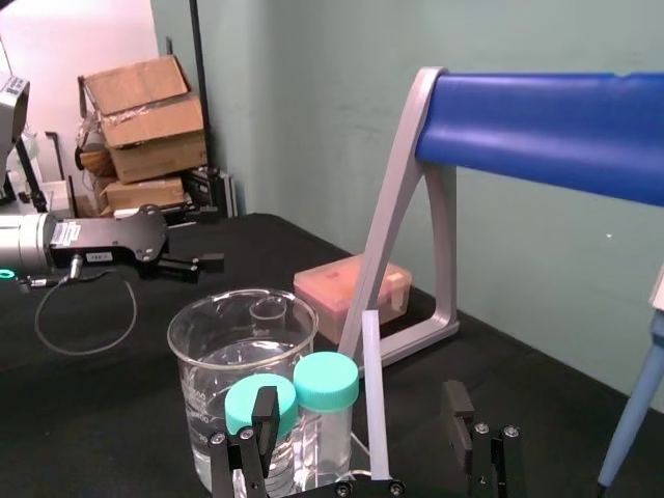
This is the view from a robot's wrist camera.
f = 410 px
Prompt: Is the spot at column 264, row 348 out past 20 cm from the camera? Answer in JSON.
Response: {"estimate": true}

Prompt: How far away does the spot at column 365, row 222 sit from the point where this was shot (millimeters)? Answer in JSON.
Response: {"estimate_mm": 1086}

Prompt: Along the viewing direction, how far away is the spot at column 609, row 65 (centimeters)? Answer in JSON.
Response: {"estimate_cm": 54.6}

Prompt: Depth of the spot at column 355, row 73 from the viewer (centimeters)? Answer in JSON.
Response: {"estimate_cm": 97.9}

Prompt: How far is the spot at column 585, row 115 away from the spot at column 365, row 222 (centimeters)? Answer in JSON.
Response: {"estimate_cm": 85.3}

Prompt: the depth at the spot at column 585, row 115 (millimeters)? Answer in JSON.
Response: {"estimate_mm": 236}

